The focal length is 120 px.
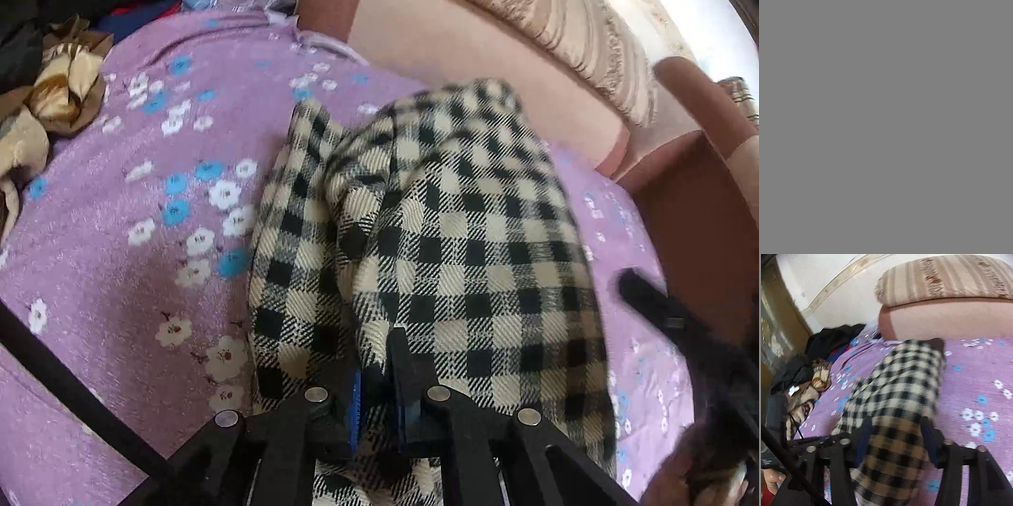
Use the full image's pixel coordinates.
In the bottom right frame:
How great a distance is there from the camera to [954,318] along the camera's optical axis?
34.5cm

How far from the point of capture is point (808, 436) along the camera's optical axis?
309mm

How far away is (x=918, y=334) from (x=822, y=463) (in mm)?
495

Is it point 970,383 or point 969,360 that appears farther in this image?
point 969,360

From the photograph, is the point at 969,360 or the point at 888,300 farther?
the point at 888,300

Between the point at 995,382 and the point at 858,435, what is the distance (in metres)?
0.287

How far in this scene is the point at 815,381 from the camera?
47.4 centimetres

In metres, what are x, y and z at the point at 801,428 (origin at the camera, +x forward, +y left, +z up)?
(0.360, 0.350, -0.185)

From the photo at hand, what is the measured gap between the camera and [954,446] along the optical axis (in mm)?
62

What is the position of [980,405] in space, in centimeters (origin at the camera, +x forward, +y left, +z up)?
(17.5, -18.1, -4.6)

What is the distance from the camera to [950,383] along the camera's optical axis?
24.8 cm

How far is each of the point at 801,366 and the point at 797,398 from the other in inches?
6.72

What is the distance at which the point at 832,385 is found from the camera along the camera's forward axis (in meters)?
0.476

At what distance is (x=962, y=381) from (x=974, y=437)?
0.135 m

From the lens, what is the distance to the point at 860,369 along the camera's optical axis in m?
0.465

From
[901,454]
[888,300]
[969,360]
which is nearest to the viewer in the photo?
[901,454]

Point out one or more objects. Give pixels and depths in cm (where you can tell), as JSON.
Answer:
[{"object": "pink padded headboard", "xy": [955, 320], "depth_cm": 34.7}, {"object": "wooden cabinet", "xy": [765, 322]}, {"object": "striped pillow", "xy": [954, 281]}]

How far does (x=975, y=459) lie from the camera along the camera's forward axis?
1.91 inches
